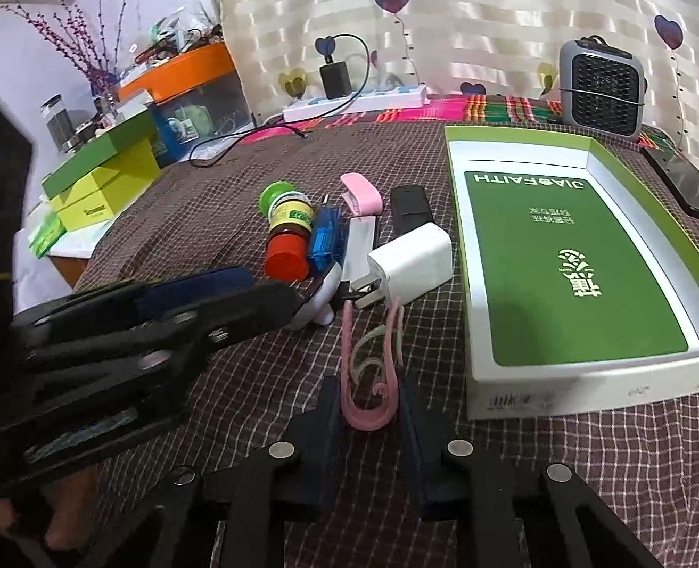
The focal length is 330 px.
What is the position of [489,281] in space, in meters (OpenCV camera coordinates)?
(0.075, -0.002, 0.165)

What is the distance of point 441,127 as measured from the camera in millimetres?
367

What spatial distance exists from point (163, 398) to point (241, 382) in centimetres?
9.2

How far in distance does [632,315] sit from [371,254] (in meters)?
0.146

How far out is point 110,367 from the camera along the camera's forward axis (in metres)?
0.067

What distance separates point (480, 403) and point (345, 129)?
1.356 feet

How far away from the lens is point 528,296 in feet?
0.499

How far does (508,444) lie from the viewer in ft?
0.345

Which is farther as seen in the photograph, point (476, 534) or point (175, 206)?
point (175, 206)

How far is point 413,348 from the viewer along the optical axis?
5.96 inches

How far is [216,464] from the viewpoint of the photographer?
0.411 ft

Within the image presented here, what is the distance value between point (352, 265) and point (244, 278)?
0.064 meters

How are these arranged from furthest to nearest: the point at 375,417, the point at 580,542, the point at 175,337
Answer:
1. the point at 375,417
2. the point at 175,337
3. the point at 580,542

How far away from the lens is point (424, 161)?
11.79 inches

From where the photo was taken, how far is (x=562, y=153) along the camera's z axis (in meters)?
0.239

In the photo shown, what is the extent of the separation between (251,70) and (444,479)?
0.727 m

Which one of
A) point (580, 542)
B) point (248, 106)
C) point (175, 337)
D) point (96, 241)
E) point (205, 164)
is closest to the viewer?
point (580, 542)

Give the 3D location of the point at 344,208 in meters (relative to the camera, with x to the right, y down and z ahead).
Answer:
(-0.004, -0.060, 0.259)

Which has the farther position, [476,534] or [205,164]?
[205,164]

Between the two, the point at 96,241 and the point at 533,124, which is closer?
the point at 533,124

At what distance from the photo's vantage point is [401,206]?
20.6cm

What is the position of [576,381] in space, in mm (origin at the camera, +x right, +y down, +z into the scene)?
(75, 31, 86)

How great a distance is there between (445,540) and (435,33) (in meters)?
0.638
